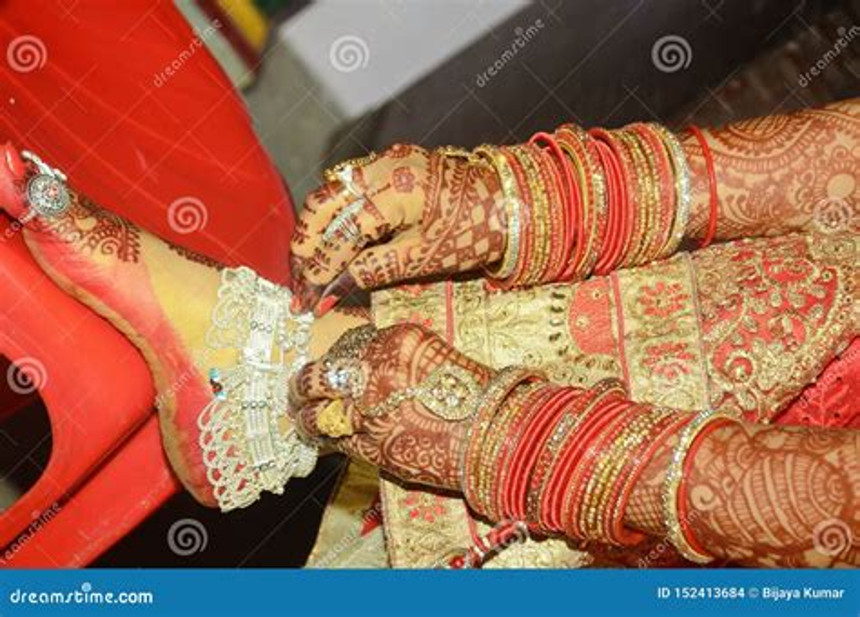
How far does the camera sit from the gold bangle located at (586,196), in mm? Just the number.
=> 705
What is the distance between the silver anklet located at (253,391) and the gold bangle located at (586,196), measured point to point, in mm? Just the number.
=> 176
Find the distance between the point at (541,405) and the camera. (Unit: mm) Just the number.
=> 654
